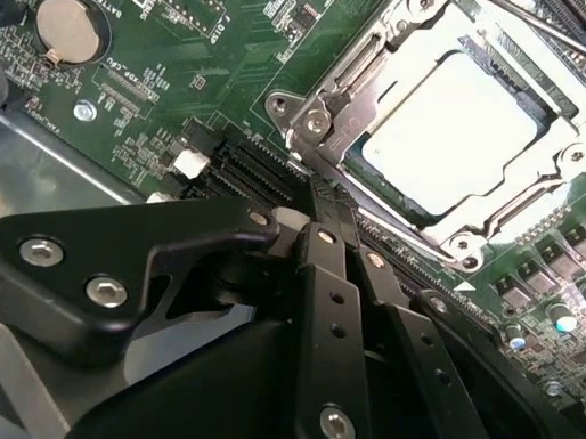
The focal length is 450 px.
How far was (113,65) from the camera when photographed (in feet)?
0.494

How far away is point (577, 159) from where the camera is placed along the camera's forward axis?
0.144 m

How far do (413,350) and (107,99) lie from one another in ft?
0.428

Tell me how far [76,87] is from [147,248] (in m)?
0.101

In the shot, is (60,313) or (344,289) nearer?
(60,313)

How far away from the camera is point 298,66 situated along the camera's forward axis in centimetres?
14.5

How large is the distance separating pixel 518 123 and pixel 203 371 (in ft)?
0.392

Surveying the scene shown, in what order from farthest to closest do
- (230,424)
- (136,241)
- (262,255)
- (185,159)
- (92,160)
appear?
(92,160)
(185,159)
(262,255)
(136,241)
(230,424)

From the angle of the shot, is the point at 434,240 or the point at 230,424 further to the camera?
the point at 434,240

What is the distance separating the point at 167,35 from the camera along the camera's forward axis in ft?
0.473

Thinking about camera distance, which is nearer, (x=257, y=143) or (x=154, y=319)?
(x=154, y=319)

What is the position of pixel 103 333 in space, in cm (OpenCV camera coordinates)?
(-2.8, 1.7, 6.5)

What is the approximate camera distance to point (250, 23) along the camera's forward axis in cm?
13.9

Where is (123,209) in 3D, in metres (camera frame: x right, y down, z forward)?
(-0.034, -0.002, 0.090)

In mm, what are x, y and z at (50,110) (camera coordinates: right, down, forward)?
(-87, -39, 161)

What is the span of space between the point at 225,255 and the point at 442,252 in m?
0.098

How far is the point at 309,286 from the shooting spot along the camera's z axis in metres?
0.092

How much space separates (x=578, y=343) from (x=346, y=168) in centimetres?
12.9

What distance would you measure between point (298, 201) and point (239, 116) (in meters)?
0.035

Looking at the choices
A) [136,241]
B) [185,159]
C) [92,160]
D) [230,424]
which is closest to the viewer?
[230,424]

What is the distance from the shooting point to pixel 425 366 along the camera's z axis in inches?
3.29

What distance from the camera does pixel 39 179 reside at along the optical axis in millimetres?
157

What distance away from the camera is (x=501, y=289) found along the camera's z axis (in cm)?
17.5
